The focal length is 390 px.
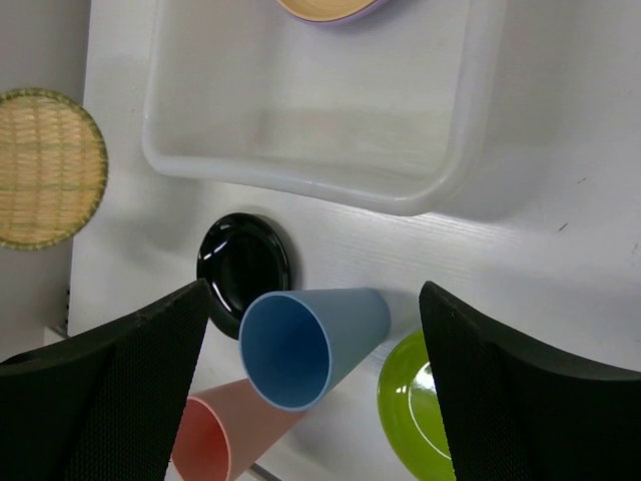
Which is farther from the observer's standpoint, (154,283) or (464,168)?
(154,283)

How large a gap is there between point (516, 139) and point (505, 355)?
28.0cm

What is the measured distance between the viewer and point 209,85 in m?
0.401

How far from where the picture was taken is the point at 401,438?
35.9 centimetres

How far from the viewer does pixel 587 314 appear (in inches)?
11.44

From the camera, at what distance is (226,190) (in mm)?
491

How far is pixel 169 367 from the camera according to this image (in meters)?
0.112

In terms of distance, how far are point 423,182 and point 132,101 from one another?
540 millimetres

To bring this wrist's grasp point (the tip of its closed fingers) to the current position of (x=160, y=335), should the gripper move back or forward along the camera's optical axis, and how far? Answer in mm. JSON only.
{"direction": "back", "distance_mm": 43}

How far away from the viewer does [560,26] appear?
0.295m

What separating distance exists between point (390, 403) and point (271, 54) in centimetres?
38.6

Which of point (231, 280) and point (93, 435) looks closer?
point (93, 435)

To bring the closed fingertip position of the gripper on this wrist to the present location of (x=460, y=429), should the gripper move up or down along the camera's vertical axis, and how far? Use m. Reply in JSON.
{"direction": "down", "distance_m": 0.032}

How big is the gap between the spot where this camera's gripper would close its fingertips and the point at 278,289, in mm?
291

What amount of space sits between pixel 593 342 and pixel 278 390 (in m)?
0.239

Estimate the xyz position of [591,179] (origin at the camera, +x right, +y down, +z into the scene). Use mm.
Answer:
(194, -43, 287)

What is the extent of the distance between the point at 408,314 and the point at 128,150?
497 mm

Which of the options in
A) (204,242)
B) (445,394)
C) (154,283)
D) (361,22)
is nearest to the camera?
(445,394)

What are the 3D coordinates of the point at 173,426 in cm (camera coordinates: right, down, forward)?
(-4.6, 5.6, 11.5)

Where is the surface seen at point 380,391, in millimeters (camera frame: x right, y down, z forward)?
(47, 144, 366)

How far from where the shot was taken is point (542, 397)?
63mm

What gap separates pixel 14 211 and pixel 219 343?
27.2 cm

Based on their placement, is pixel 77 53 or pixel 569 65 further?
pixel 77 53

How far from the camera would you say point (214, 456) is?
37.6 centimetres

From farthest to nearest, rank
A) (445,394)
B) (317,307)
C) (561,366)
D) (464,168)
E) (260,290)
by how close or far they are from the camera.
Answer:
(260,290) → (317,307) → (464,168) → (445,394) → (561,366)

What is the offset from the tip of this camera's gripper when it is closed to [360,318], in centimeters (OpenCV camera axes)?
(3.1, 4.6, 17.0)

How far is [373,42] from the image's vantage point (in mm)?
376
